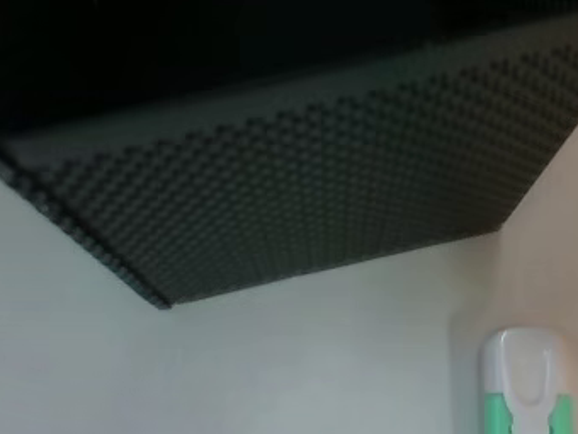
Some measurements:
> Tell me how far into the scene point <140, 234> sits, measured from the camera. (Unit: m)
About 0.148 m.
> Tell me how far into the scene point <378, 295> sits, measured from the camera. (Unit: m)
About 0.206 m.
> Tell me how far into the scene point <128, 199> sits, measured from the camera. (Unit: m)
About 0.131 m.
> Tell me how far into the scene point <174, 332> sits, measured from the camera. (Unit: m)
About 0.206 m.
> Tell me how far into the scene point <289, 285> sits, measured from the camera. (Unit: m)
About 0.207 m.
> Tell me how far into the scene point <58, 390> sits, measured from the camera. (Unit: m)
About 0.204 m.
